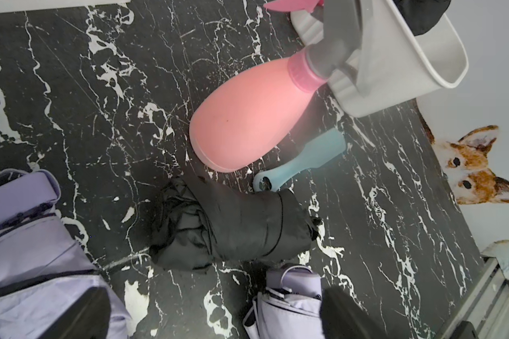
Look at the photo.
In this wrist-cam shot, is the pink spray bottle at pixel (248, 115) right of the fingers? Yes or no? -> Yes.
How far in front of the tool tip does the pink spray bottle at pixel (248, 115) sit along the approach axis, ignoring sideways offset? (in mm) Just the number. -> 152
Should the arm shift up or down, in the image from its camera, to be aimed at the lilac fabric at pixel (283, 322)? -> down
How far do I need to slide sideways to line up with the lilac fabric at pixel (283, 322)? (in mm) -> 57 right
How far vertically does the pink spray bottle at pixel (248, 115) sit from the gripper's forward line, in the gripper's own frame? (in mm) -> 10 up
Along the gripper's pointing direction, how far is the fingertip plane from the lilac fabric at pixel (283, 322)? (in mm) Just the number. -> 82
